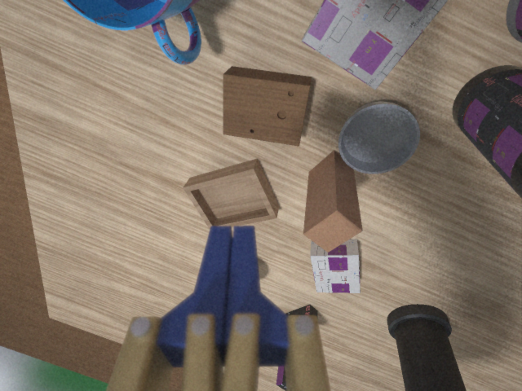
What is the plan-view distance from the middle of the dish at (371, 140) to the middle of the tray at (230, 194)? 183 millimeters
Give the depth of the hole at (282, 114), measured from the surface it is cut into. 4 millimeters
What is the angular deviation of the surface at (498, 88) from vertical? 0°
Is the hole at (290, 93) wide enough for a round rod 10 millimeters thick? no
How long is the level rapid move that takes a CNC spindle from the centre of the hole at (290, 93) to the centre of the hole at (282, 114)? 22 millimeters
